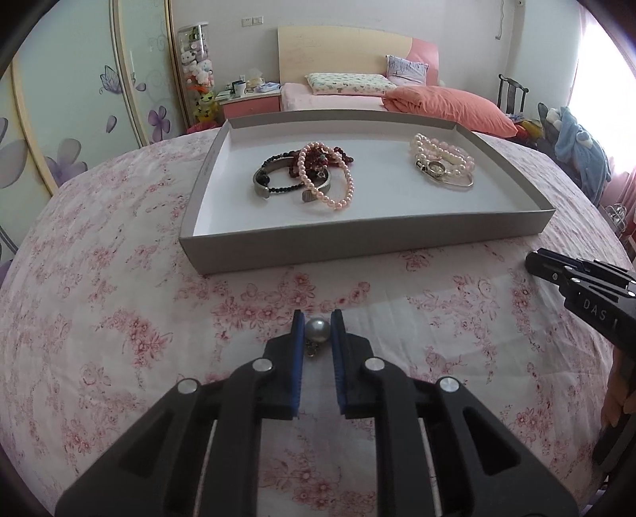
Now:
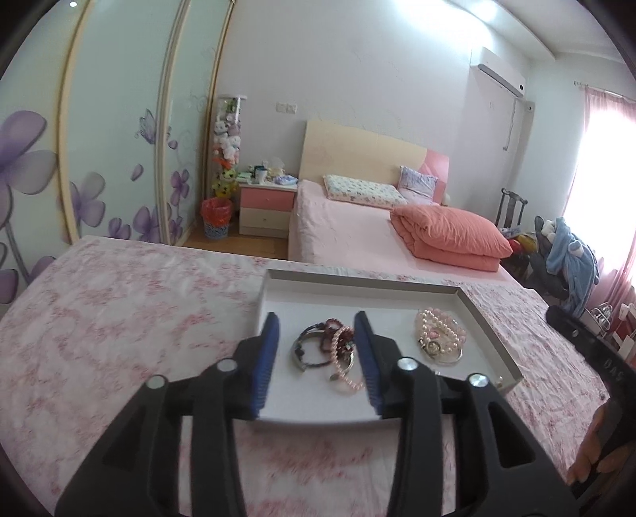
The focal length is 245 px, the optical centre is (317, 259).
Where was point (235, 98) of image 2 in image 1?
[195, 27]
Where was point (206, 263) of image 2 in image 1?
[172, 146]
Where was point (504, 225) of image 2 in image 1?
[506, 111]
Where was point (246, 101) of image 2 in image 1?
[208, 26]
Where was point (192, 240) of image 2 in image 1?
hidden
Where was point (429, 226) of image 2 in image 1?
[423, 102]
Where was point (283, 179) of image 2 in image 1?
[264, 87]
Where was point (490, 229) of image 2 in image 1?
[491, 107]
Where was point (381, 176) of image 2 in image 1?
[367, 68]
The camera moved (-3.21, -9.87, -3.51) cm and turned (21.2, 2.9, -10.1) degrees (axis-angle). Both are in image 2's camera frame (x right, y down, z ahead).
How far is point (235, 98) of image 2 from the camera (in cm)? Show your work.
Same point in image 1: (195, 27)
Lens distortion: too large to triangulate
Depth ≈ 159.4 cm
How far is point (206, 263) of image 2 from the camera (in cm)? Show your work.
Same point in image 1: (172, 146)
Lens distortion: too large to triangulate
Depth ≈ 36.4 cm
